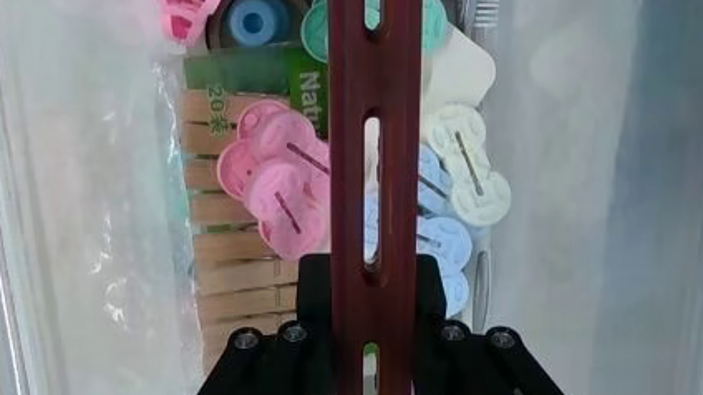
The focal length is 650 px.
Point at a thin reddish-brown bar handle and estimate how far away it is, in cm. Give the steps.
Location: (377, 65)
Edge pixels: (330, 111), (418, 111)
Size in pixels = 418 - 330 = 88 px
True size: about 2.0 cm
Depth = focal length * true size / size in pixels = 650 * 2.0 / 88 = 14.8 cm
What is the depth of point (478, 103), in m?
0.287
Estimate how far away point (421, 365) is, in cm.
15.5
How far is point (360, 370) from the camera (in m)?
0.159
